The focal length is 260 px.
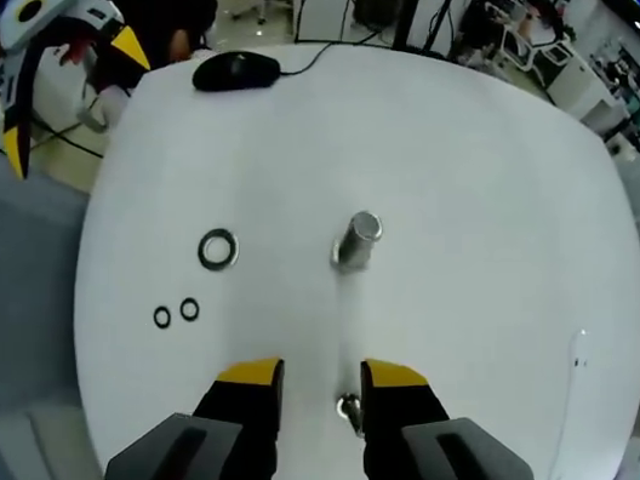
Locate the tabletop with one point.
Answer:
(460, 160)

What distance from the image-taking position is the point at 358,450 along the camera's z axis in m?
0.15

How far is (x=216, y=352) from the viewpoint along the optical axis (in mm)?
170

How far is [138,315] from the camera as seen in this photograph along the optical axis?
0.17 metres

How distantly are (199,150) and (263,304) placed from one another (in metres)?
0.16

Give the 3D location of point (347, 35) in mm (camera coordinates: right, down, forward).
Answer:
(202, -1410, 1356)

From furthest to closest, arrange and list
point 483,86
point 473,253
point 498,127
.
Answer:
1. point 483,86
2. point 498,127
3. point 473,253

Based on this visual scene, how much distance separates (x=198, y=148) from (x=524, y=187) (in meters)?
0.38

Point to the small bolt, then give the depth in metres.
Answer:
(349, 410), 0.156 metres

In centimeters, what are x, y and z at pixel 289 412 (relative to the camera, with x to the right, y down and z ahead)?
(-2.2, 12.8, 15.9)

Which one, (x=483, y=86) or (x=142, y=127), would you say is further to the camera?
(x=483, y=86)

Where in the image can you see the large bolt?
(359, 241)

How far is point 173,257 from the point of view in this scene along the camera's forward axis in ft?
0.62

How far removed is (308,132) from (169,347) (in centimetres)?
22.9

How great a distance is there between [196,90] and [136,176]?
133 millimetres

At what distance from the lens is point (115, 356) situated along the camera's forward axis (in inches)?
6.21

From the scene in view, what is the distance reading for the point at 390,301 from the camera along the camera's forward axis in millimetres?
190

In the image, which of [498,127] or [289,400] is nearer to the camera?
[289,400]

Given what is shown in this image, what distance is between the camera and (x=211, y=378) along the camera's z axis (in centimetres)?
16.3

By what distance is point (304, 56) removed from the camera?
0.28 m
